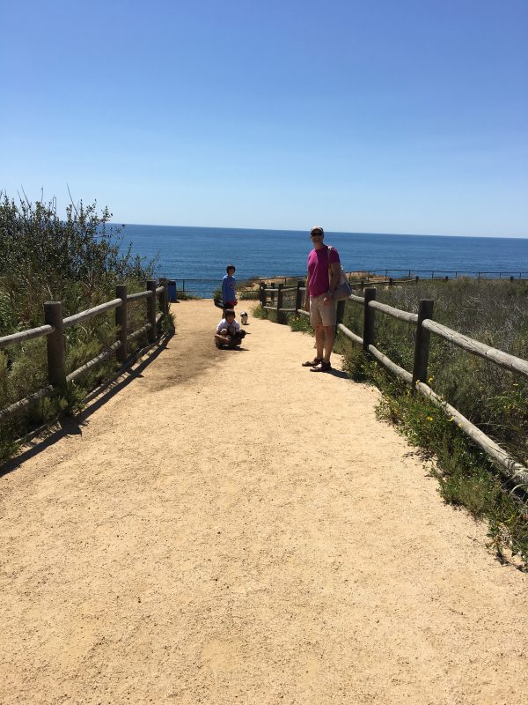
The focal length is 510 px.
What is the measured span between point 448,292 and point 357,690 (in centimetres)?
1288

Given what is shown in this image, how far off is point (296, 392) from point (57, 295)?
13.4 feet

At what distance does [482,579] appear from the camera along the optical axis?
3066mm

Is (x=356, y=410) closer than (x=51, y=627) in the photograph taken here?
No

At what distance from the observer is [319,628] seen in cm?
267

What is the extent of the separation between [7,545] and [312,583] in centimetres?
200

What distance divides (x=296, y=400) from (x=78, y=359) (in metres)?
2.87

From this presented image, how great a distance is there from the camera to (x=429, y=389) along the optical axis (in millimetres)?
5398

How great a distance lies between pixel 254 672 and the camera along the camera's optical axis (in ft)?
7.87

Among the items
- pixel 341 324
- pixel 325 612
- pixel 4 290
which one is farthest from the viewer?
pixel 341 324

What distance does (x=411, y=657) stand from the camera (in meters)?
2.49

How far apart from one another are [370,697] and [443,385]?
144 inches

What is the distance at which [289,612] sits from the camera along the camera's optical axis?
2.78 meters

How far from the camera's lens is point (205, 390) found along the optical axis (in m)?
6.93

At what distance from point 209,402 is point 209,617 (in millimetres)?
3773

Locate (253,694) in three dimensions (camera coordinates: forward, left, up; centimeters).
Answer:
(229, 5, -152)

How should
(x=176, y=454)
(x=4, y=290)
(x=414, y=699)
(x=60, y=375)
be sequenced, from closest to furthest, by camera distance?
(x=414, y=699) → (x=176, y=454) → (x=60, y=375) → (x=4, y=290)

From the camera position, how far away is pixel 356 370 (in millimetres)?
7621

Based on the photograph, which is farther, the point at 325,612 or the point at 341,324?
the point at 341,324

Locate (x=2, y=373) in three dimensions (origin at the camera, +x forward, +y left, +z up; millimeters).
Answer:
(5316, 2711, -214)

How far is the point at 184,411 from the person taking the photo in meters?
6.05

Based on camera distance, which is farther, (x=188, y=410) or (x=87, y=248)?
(x=87, y=248)

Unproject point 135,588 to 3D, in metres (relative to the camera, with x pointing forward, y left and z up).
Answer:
(2.96, 0.74, -1.36)
